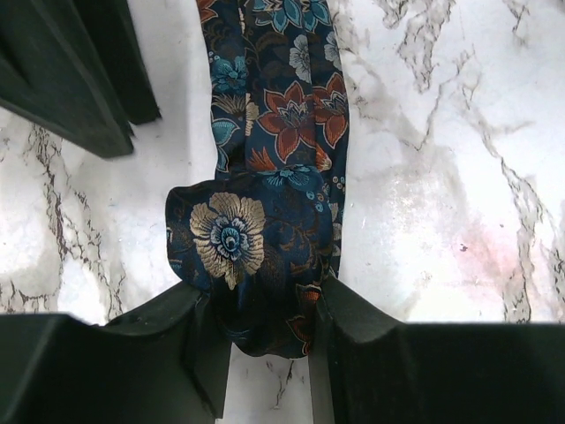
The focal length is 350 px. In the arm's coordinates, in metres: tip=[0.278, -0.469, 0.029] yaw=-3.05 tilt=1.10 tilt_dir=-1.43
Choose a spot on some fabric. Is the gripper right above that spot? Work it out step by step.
Fabric: pixel (253, 236)
Where the gripper would land: (270, 259)
Error right in the image ≈ 0.000 m
Error up in the image ≈ 0.004 m
Image right, in the arm's axes = (cos(yaw), sin(yaw)) = (cos(-3.05), sin(-3.05)) = (-0.996, -0.091)
Image up, in the arm's axes = (-sin(yaw), cos(yaw)) = (0.091, -0.996)
Move = error right × image right + error up × image up = 0.000 × (-0.996, -0.091) + 0.004 × (0.091, -0.996) = (0.000, -0.004) m
Goal = tip + move = (0.278, -0.469) + (0.000, -0.004) = (0.278, -0.473) m
Distance to move = √(0.000² + (-0.004)²) = 0.004 m
Lined up (within 0.02 m)? 0.004 < 0.02, so yes
